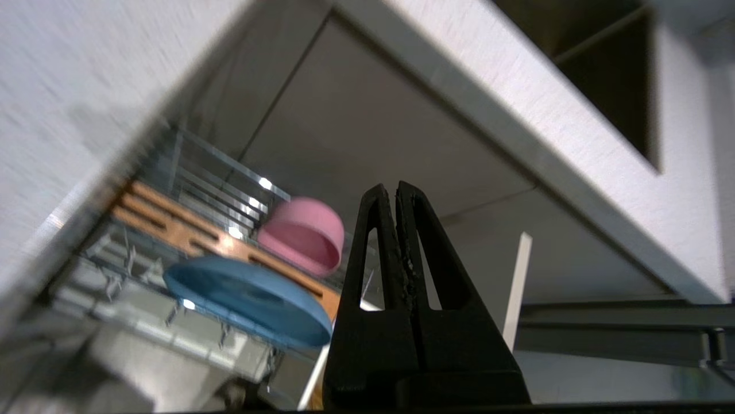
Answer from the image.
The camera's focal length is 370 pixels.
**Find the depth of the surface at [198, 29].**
8.1in.

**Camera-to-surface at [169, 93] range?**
7.6in.

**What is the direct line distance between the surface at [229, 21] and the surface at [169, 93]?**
2.3in.

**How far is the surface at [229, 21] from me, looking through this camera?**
8.5in.

